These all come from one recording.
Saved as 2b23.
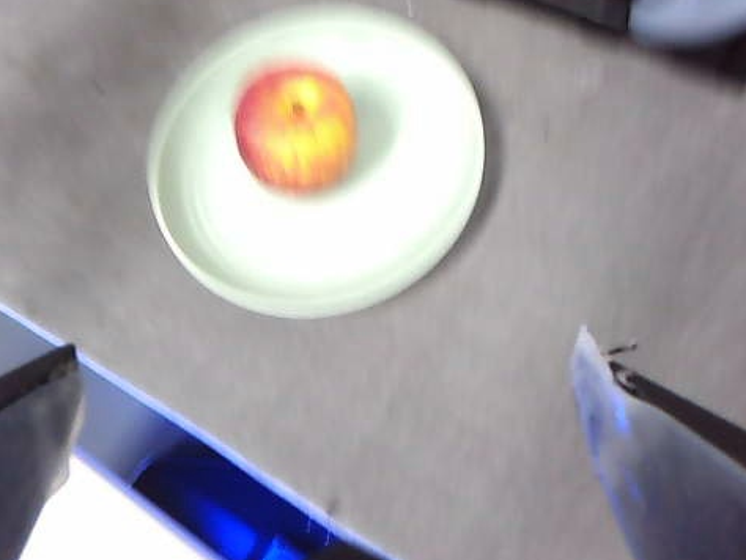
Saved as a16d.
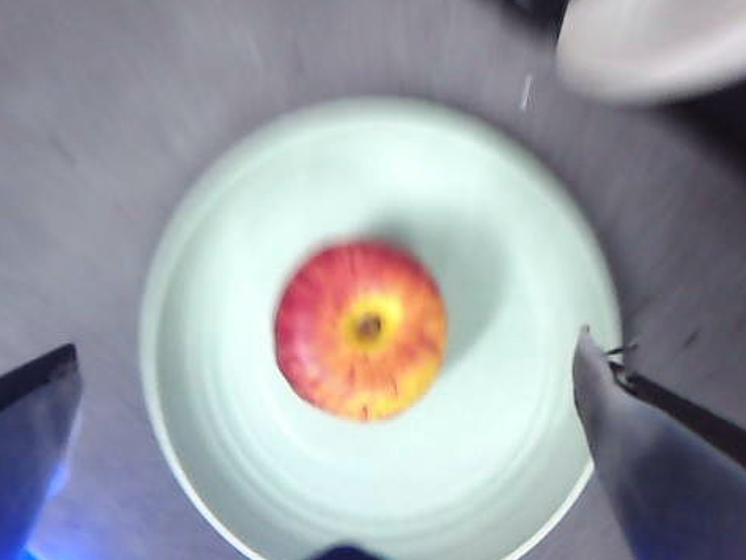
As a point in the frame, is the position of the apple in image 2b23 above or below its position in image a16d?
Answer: above
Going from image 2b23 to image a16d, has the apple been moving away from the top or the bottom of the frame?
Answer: the top
